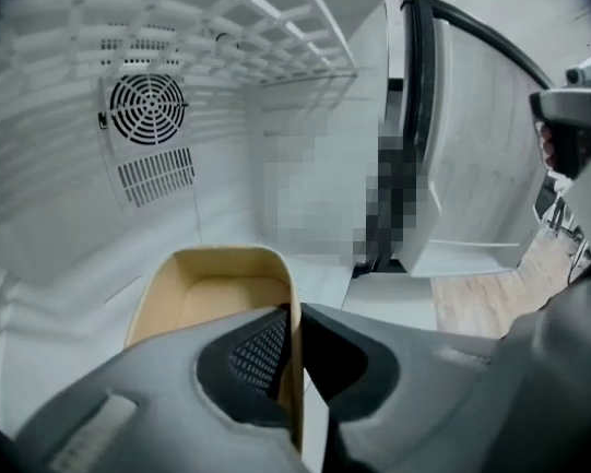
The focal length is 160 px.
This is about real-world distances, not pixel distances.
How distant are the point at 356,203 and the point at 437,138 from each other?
151 mm

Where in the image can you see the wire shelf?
(276,22)

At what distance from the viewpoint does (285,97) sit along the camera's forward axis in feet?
0.656

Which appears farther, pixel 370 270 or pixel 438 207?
pixel 370 270

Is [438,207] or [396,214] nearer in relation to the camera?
[438,207]

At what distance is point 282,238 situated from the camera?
0.348 metres

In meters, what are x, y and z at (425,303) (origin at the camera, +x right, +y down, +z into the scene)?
(0.270, 0.144, 0.282)

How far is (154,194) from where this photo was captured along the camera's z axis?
0.152m

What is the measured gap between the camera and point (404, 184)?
202mm

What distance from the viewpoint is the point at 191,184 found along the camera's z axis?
0.191 metres

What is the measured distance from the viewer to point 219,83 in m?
0.156

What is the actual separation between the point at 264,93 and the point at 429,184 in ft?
0.940

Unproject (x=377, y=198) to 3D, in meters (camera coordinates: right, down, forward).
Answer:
(0.125, -0.057, 0.230)

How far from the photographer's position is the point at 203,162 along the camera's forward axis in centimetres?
19.5

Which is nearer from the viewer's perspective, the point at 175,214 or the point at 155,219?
the point at 155,219

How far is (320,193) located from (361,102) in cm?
15.0

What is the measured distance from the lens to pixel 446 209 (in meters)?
0.208

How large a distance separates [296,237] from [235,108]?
0.254 m
